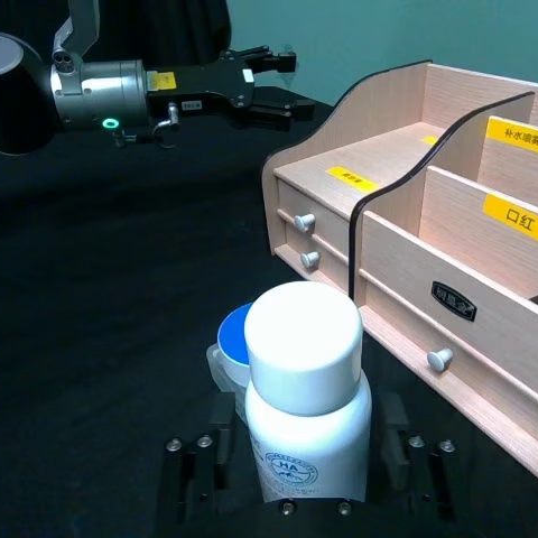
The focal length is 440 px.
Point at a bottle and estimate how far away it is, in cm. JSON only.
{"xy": [307, 404], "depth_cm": 12.6}
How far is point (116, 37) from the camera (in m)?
0.917
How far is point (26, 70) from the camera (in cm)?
35.1
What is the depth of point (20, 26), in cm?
80.1
